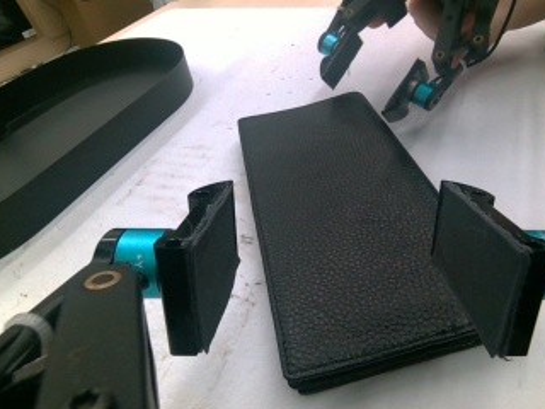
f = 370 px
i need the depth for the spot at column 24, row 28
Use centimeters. The depth is 232.2 cm.
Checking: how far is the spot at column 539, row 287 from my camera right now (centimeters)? I'd say 6.7 cm.
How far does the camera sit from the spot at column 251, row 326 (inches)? It's 6.6 in away.
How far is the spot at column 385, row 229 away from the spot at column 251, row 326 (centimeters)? About 8.0 cm apart.
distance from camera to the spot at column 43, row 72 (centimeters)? About 37.6 cm.
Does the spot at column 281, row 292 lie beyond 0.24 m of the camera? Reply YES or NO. NO
